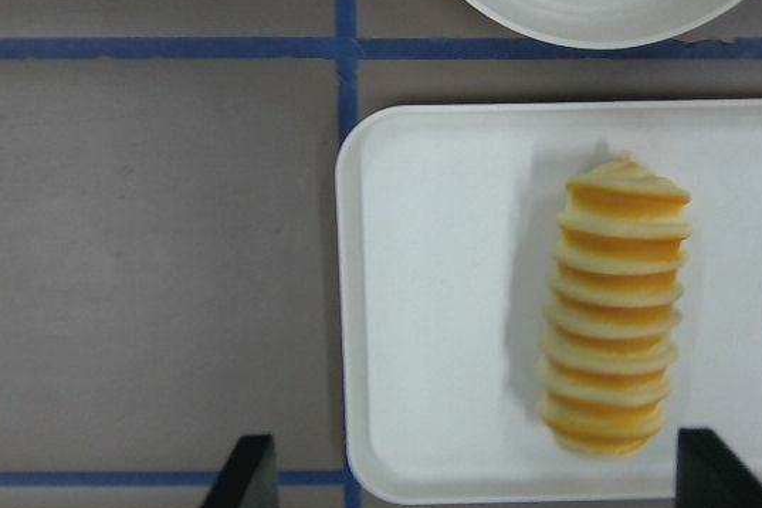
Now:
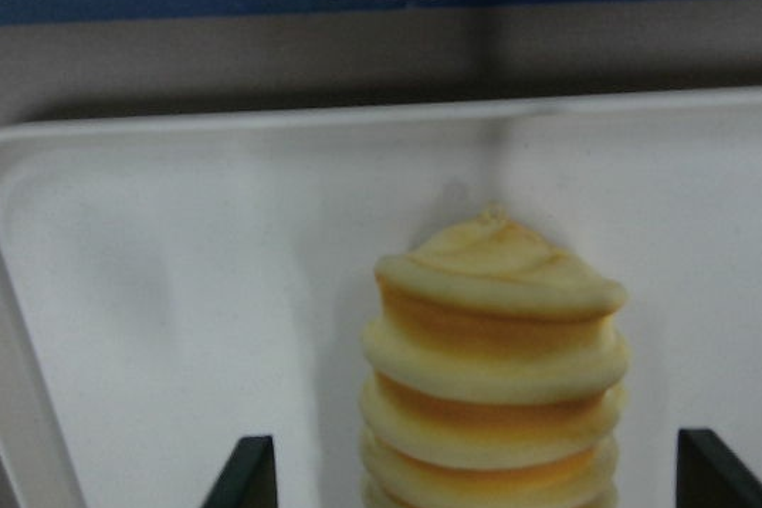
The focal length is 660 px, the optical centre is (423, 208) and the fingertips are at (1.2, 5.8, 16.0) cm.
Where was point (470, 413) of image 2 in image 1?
[620, 245]
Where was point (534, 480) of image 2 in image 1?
[648, 285]
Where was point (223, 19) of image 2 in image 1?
[497, 60]
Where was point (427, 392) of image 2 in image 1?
[600, 235]
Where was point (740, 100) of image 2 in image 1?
[742, 105]
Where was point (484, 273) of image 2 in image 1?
[627, 178]
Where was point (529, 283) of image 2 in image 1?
[649, 182]
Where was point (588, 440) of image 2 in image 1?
[674, 264]
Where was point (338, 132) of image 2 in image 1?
[550, 116]
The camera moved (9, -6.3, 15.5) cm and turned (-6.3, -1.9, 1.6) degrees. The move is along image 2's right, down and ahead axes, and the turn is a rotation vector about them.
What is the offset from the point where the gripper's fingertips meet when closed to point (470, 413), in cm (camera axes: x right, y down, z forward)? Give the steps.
Match in image 1: (620, 245)
Lens distortion: small
Corrected for the turn = (620, 245) rotated by (6.3, 1.9, -1.6) degrees = (644, 166)
Shift in y = 166 - 413 = -247 px
Pixels from centre = 166 - 208 = -42 px
Depth = (focal length · move down - pixels from centre · move ahead) / shift = (660 · (-6.3) - (-42) · 15.5) / (-247) = (-4158 - (-651)) / (-247) = -3507 / (-247) = 14.2 cm
Right of the camera = (x - centre x) · depth / focal length = (470 - 423) · 14.2 / 660 = 1.0 cm
Down from the camera = (y - centre y) · depth / focal length = (413 - 208) · 14.2 / 660 = 4.4 cm
Offset = (right, down, depth) - fingertips = (1.0, 4.4, 14.2) - (1.2, 5.8, 16.0) = (-0.2, -1.4, -1.8) cm
Would the fingertips close on that exact spot? maybe
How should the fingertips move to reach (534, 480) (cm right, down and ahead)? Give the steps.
Match in image 1: (648, 285)
Lens distortion: small
Corrected for the turn = (648, 285) rotated by (6.3, 1.9, -1.6) degrees = (672, 206)
Shift in y = 206 - 480 = -274 px
Pixels from centre = 206 - 208 = -2 px
Depth = (focal length · move down - pixels from centre · move ahead) / shift = (660 · (-6.3) - (-2) · 15.5) / (-274) = (-4158 - (-31)) / (-274) = -4127 / (-274) = 15.1 cm
Right of the camera = (x - centre x) · depth / focal length = (534 - 423) · 15.1 / 660 = 2.5 cm
Down from the camera = (y - centre y) · depth / focal length = (480 - 208) · 15.1 / 660 = 6.2 cm
Offset = (right, down, depth) - fingertips = (2.5, 6.2, 15.1) - (1.2, 5.8, 16.0) = (1.3, 0.4, -0.9) cm
Would the fingertips close on that exact spot? yes
